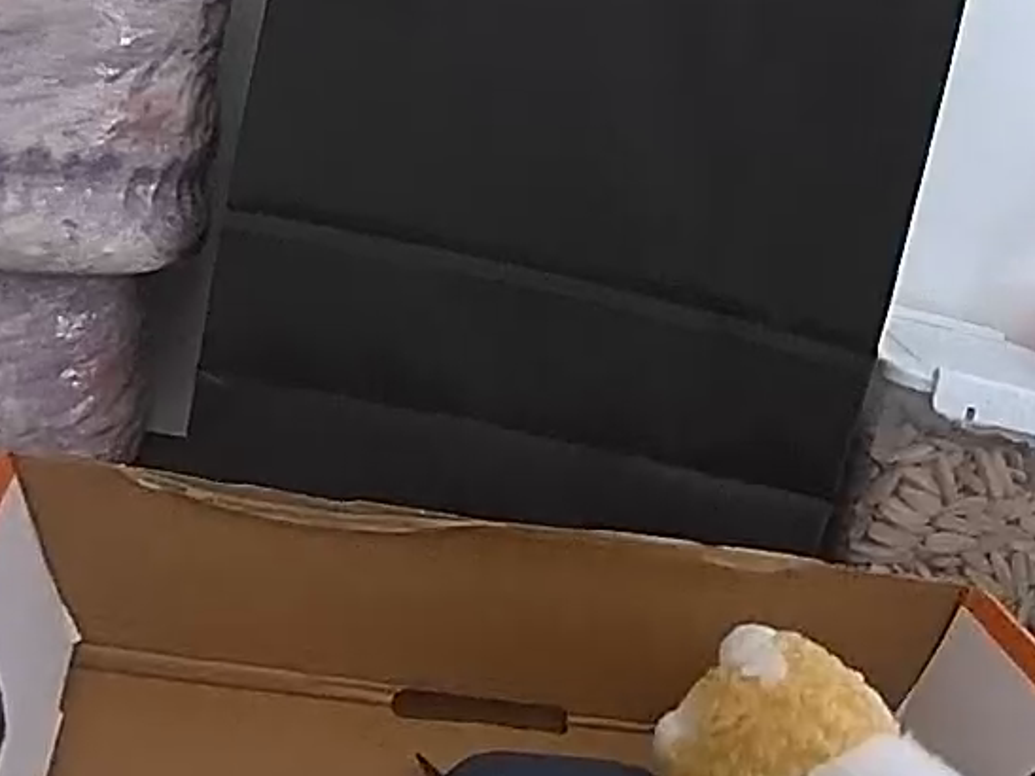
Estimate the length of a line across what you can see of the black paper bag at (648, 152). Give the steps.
Physical size ≈ 24.9 cm
Opposite edges: (256, 66), (910, 210)
Apparent size = √((910 - 256)² + (210 - 66)²) = 670 px
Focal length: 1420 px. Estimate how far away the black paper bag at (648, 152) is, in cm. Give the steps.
Depth = focal length × physical size / apparent size = 1420 × 24.9 / 670 = 52.8 cm
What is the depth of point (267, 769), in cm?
41.5
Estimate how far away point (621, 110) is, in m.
0.50
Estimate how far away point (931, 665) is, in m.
0.48
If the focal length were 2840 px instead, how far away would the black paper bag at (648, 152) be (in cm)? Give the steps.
Depth = focal length × physical size / apparent size = 2840 × 24.9 / 670 = 105.5 cm
